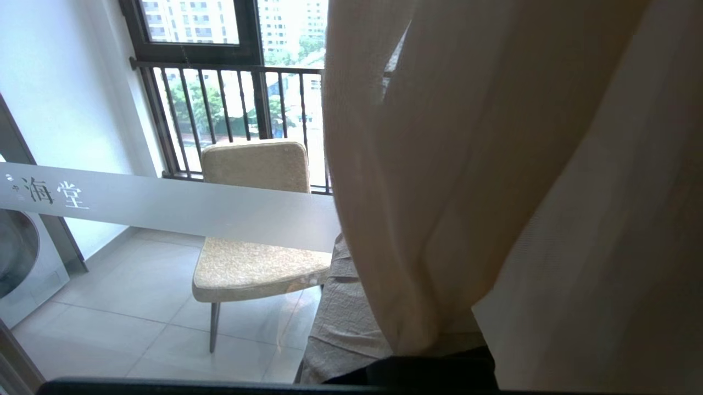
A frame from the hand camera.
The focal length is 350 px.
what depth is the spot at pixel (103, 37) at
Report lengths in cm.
The camera is 191.1 centimeters from the spot at pixel (103, 37).
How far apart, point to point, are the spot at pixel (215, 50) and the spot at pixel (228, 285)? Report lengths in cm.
Best guess: 133.1 centimeters.
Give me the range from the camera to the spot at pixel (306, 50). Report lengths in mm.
Around 1858 millimeters.
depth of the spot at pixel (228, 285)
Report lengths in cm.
Roughly 140.4 centimeters from the viewpoint.
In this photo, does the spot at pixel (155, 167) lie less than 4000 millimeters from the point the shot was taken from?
yes
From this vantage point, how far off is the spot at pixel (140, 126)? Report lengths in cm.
Maybe 214.7 centimeters.
